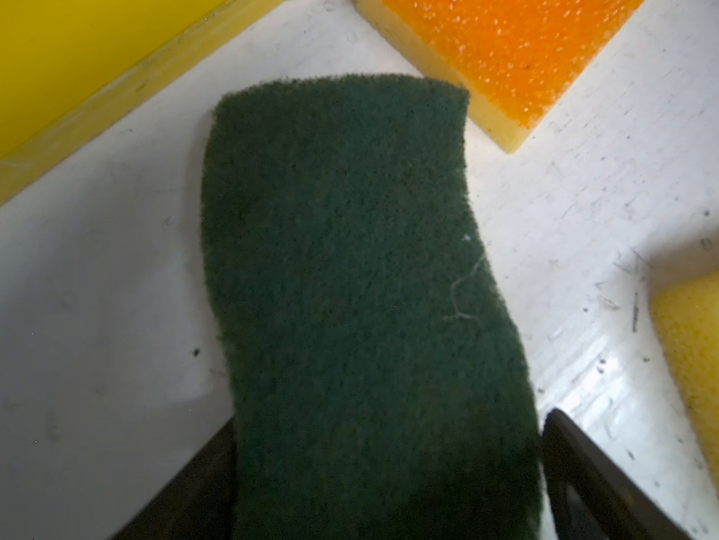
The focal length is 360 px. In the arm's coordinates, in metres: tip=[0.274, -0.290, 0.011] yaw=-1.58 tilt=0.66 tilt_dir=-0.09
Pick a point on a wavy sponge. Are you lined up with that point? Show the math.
Wavy sponge: at (365, 297)
Spot straight below the gripper: (396, 418)
Offset right in the image ≈ -0.008 m
Offset up in the image ≈ 0.031 m
Image right, in the arm's axes = (cos(yaw), sin(yaw)) = (cos(-1.58), sin(-1.58)) = (-0.009, -1.000)
Image up, in the arm's axes = (-sin(yaw), cos(yaw)) = (1.000, -0.009)
Move = offset right × image right + offset up × image up = -0.008 × (-0.009, -1.000) + 0.031 × (1.000, -0.009) = (0.031, 0.008) m
New position = tip + move = (0.274, -0.290) + (0.031, 0.008) = (0.305, -0.282) m
Length of the move = √(0.031² + 0.008²) = 0.032 m
Lined up (within 0.02 m)? 0.032 ≥ 0.02, so no
